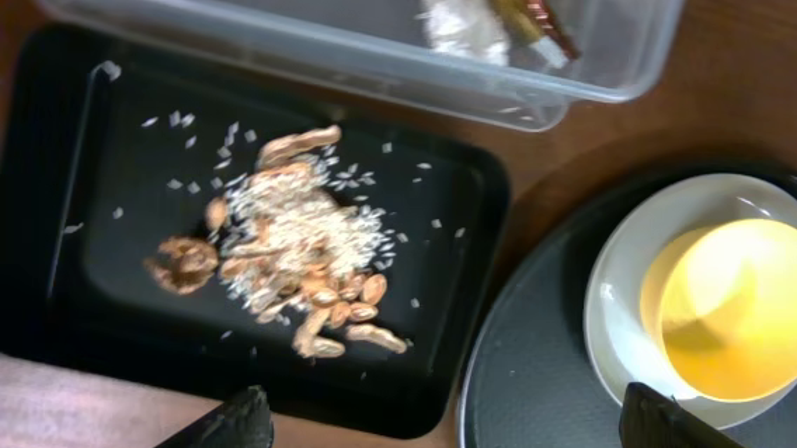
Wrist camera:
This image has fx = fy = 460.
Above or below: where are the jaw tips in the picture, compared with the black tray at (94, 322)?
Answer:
below
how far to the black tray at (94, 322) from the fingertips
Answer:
0.30 m
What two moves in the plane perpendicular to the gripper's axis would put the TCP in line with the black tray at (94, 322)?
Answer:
left: 0.23 m, down: 0.10 m
